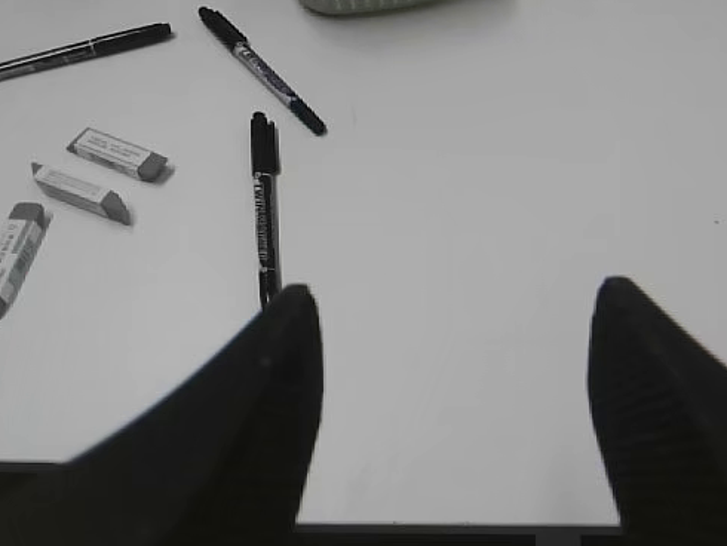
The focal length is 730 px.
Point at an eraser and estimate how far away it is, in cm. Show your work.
Pixel: (94, 198)
Edges: (35, 176), (127, 211)
Size in the image = √((127 - 35)² + (211 - 176)²) = 98 px
Physical size ≈ 5.5 cm
Distance = focal length × physical size / size in the image = 730 × 5.5 / 98 = 41.0 cm
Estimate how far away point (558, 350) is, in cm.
36.8
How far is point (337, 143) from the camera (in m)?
0.45
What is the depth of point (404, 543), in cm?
33.1
